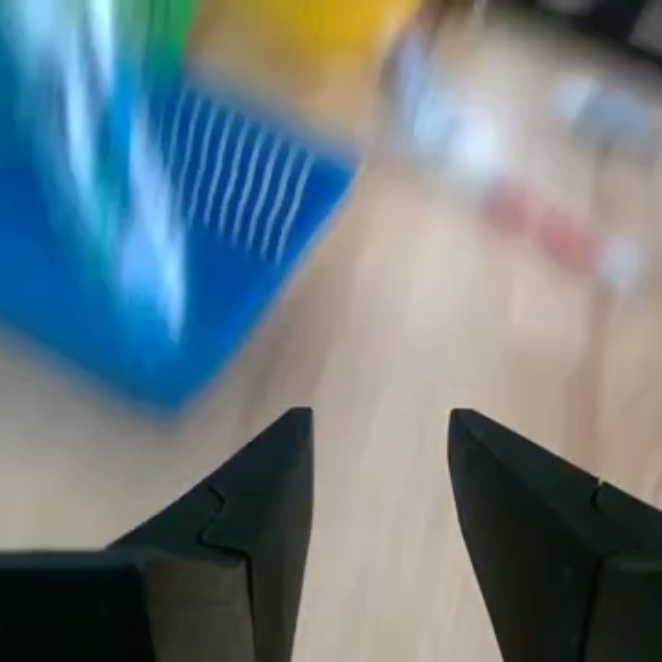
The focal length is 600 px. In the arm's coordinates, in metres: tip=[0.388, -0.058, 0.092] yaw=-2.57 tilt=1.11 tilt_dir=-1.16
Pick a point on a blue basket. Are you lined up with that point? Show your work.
Blue basket: pixel (13, 219)
Where the gripper would land, going straight down: (269, 606)
Error right in the image ≈ -0.116 m
Error up in the image ≈ 0.135 m
Image right, in the arm's axes = (cos(yaw), sin(yaw)) = (cos(-2.57), sin(-2.57)) = (-0.841, -0.541)
Image up, in the arm's axes = (-sin(yaw), cos(yaw)) = (0.541, -0.841)
Move = error right × image right + error up × image up = -0.116 × (-0.841, -0.541) + 0.135 × (0.541, -0.841) = (0.171, -0.051) m
New position = tip + move = (0.388, -0.058) + (0.171, -0.051) = (0.559, -0.109) m
Length of the move = √(0.171² + (-0.051)²) = 0.178 m
Lined up (within 0.02 m)? 0.178 ≥ 0.02, so no
